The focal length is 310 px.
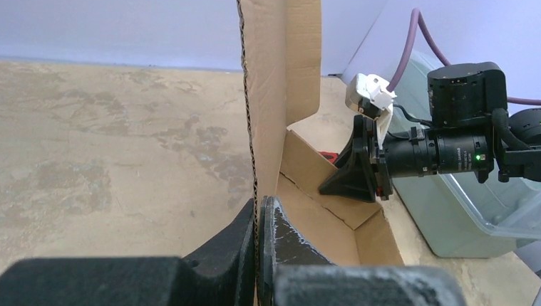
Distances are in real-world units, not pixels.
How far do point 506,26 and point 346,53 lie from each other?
0.413 meters

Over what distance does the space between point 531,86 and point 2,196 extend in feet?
3.026

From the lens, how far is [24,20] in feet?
1.556

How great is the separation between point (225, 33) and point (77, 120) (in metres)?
0.365

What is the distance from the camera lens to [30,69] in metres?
0.471

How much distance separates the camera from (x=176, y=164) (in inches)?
17.83

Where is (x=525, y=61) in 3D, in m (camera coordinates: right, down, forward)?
(0.556, -0.199, 0.638)

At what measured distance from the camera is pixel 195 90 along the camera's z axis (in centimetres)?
60.4

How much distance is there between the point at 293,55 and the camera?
296mm

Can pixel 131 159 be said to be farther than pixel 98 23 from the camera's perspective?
No

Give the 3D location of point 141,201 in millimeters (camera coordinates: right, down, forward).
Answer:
(-161, 61, 388)

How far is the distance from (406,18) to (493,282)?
68.0 cm

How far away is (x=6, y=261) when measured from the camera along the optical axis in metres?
0.290

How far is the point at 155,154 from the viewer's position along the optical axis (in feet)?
1.476

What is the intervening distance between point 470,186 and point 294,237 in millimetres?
512

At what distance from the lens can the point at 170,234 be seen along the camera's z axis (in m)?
0.372

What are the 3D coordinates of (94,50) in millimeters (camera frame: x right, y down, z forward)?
(-316, -185, 556)

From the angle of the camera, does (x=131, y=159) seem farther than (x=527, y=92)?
No

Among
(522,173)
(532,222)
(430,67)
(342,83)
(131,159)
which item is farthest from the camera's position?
(342,83)

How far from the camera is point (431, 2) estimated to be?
773 mm

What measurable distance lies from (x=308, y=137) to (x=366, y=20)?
0.478 metres

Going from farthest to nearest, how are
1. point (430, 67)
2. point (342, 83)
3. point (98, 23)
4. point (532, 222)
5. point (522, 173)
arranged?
1. point (342, 83)
2. point (430, 67)
3. point (98, 23)
4. point (532, 222)
5. point (522, 173)

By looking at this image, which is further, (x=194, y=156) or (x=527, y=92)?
(x=527, y=92)
